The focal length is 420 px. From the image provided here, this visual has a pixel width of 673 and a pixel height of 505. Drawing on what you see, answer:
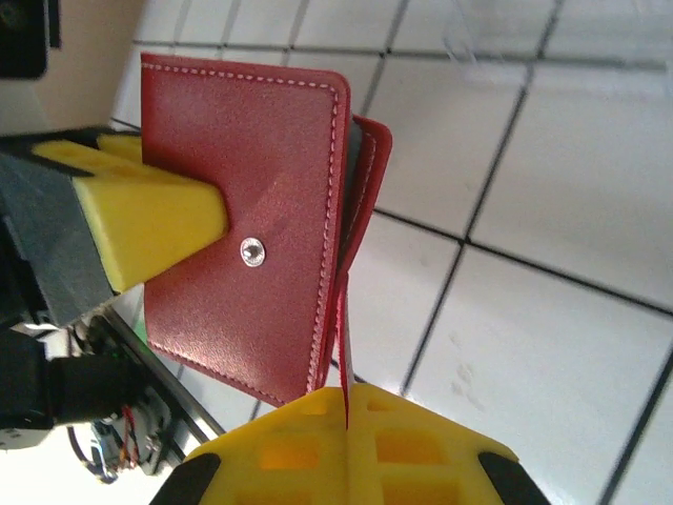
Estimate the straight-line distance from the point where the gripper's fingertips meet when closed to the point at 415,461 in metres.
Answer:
0.025

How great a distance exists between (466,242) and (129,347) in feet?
1.156

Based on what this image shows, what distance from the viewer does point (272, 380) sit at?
137 millimetres

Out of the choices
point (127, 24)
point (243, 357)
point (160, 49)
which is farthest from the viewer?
point (127, 24)

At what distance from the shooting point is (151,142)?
0.421 ft

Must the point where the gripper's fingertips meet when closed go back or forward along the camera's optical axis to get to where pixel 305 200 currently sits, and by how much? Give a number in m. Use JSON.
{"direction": "forward", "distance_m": 0.020}

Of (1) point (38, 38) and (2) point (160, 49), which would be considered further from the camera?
(2) point (160, 49)

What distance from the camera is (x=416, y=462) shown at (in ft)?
0.235

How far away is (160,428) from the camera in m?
0.359

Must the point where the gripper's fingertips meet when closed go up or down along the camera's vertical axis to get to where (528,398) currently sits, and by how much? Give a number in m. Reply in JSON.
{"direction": "down", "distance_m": 0.032}

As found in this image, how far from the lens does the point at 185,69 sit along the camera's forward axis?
115 mm

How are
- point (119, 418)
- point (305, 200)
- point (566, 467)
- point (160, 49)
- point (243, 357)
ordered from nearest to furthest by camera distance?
1. point (305, 200)
2. point (243, 357)
3. point (566, 467)
4. point (119, 418)
5. point (160, 49)

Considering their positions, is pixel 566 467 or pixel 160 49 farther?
pixel 160 49

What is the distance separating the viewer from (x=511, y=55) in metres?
0.221

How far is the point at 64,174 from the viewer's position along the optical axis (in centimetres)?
11.0

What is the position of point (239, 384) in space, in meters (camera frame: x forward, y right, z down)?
(0.144, -0.034, 0.044)

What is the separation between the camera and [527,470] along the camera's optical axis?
0.190 m

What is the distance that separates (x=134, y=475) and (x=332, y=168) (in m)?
0.412

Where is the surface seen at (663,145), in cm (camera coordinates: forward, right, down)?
(17.6, 14.0, -4.7)

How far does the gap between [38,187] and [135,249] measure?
3.1 centimetres

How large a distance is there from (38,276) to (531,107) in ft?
0.741

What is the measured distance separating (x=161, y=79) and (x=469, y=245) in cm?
16.6

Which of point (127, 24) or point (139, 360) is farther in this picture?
point (127, 24)

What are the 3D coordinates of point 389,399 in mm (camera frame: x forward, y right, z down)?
(81, 10, 28)

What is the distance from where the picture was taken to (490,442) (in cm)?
6.5

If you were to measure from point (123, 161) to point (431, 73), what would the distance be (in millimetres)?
191

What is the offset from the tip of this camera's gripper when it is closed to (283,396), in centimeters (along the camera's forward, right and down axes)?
(4.4, -1.9, 1.1)
